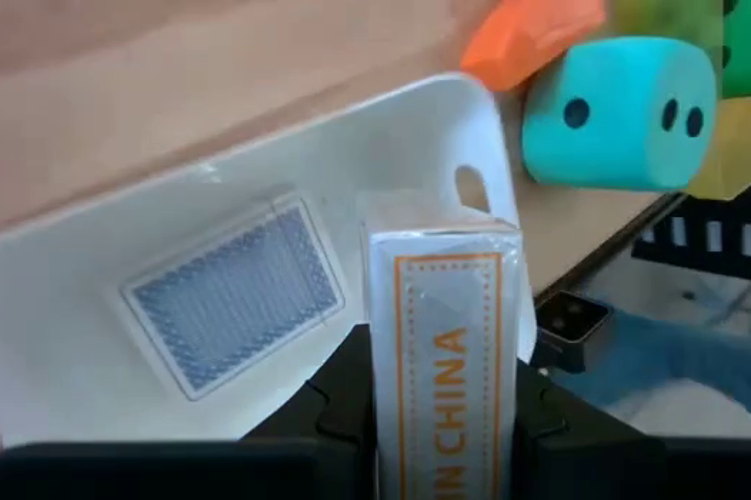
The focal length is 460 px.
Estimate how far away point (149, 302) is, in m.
0.179
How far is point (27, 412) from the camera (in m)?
0.175
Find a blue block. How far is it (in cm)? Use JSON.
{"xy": [620, 112], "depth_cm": 24.2}
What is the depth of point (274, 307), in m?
0.208
